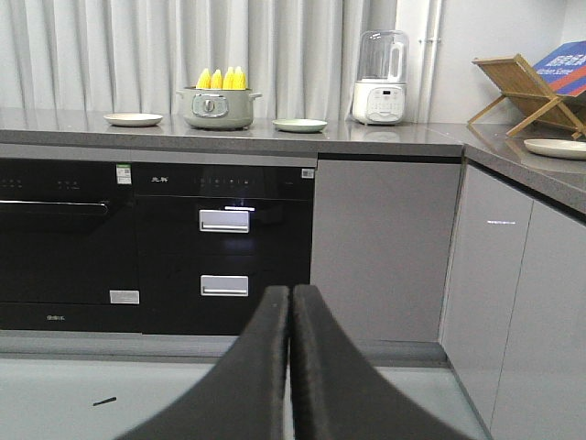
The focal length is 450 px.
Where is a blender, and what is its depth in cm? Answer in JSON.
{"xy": [380, 78], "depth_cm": 186.1}
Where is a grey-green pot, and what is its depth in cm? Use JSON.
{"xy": [217, 108], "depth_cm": 150.1}
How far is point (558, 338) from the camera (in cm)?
93.5
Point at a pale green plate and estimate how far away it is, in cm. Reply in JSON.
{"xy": [300, 126], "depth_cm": 154.7}
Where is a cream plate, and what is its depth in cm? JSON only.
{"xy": [134, 120], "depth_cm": 153.9}
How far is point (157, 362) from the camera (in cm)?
165.8
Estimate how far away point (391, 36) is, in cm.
178.5
